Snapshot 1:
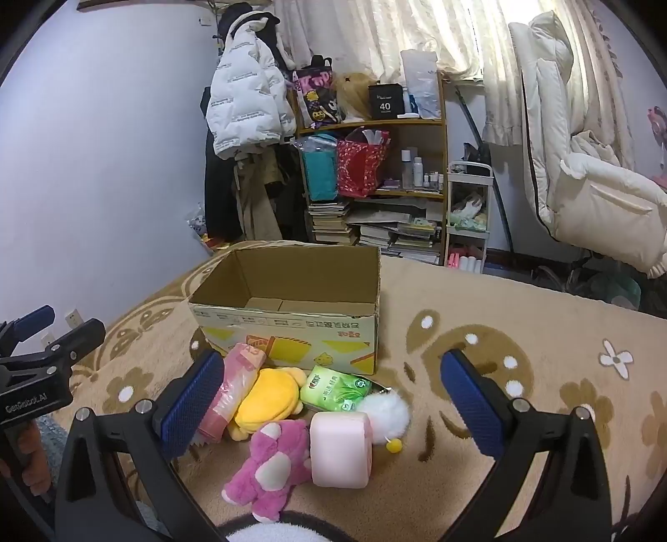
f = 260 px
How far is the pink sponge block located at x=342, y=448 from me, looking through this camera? 7.4in.
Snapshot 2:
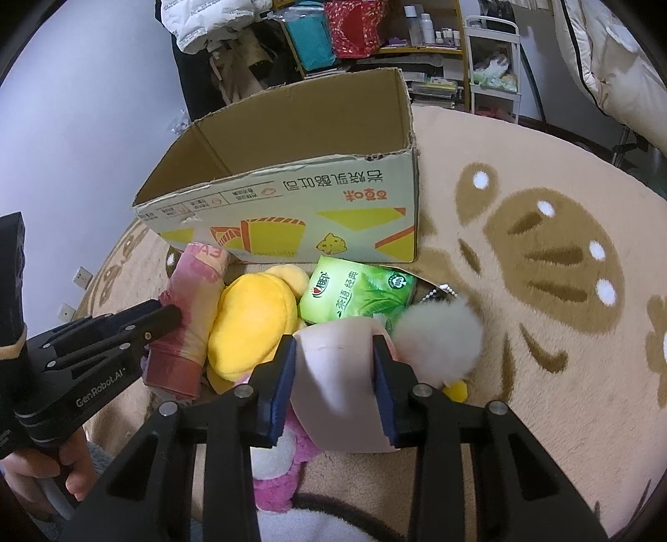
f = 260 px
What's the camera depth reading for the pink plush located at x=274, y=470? 4.9in.
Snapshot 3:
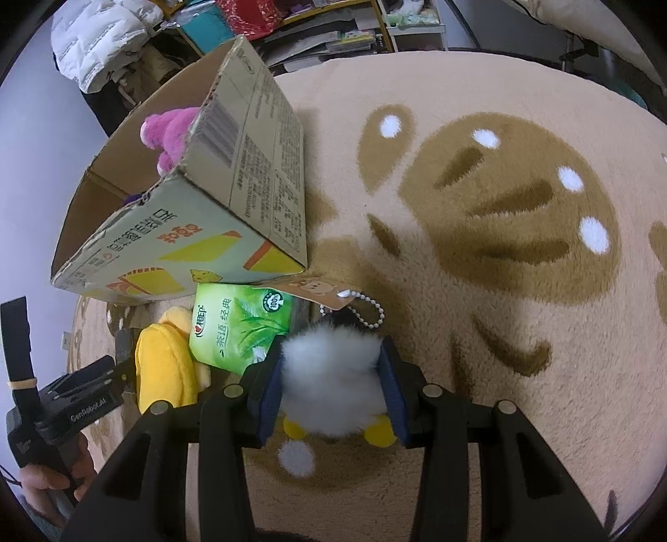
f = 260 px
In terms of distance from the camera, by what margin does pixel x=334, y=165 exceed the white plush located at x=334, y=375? 3.5in.
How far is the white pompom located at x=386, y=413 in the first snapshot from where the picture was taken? 8.9in.
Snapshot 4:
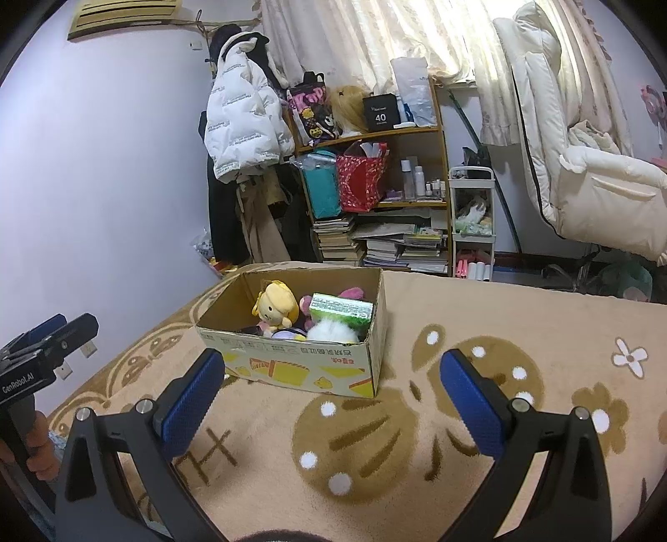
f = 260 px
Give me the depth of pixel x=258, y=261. 54.5in.
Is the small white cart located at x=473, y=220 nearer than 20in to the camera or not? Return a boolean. False
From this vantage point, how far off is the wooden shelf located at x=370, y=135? 38.3in.
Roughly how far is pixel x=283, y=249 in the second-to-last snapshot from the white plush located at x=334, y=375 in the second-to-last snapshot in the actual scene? 2.8in.
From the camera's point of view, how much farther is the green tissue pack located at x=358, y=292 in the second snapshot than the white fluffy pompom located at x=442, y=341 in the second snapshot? 1.7in.
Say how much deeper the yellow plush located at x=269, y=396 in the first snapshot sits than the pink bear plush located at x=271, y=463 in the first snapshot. 2.6in.
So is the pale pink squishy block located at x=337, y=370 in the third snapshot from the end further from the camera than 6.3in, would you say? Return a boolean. False
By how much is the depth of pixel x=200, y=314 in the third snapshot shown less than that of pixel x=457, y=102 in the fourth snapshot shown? 30.2in.
